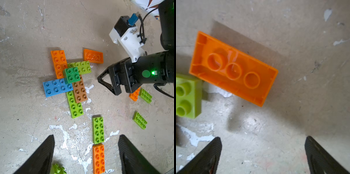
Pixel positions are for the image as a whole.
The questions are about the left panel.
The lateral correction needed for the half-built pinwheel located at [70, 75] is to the left.
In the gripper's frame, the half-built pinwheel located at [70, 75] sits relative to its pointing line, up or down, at seven millimetres up.
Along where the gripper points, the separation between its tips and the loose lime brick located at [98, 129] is one hundred twenty-six millimetres.
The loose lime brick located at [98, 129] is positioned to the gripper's right.
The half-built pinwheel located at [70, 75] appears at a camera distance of two hundred twenty millimetres.
